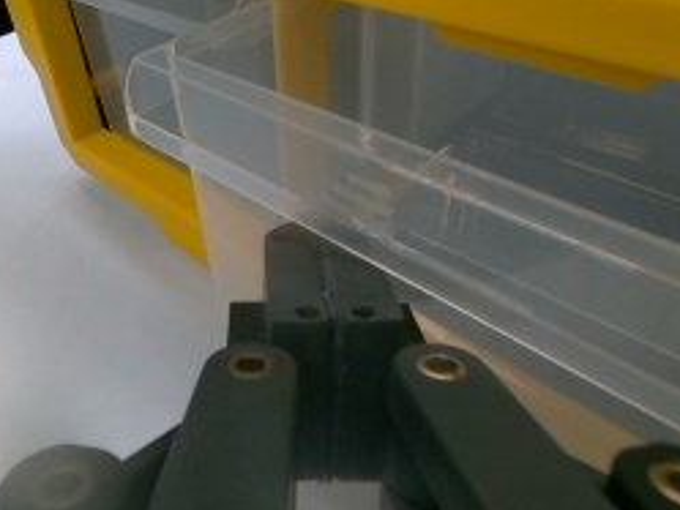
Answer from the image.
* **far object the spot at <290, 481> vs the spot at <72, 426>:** the spot at <72, 426>
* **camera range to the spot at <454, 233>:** 3.2 inches
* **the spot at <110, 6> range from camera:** 6.6 inches
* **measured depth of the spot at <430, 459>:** 2.5 inches
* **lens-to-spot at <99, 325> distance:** 7.7 inches
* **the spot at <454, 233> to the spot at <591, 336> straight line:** 0.8 inches
